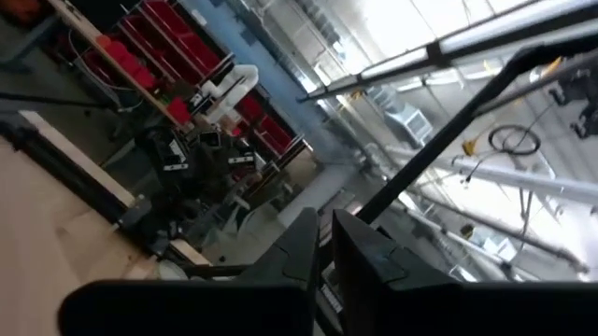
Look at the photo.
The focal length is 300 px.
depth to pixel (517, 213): 3.268 metres
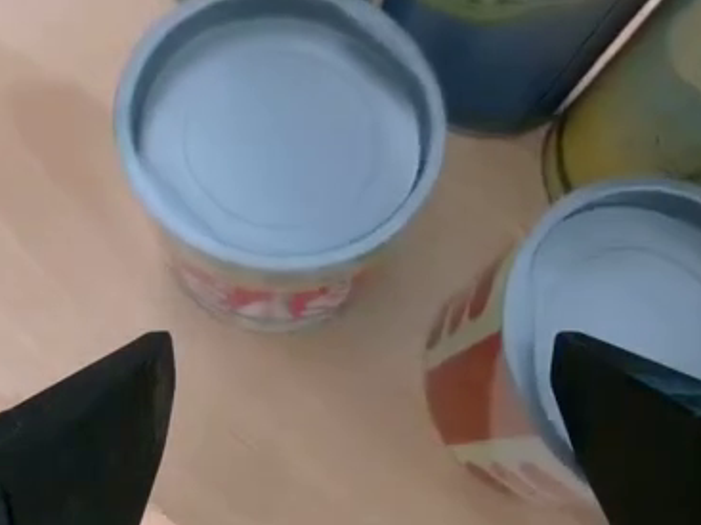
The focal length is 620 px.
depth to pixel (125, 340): 0.156 metres
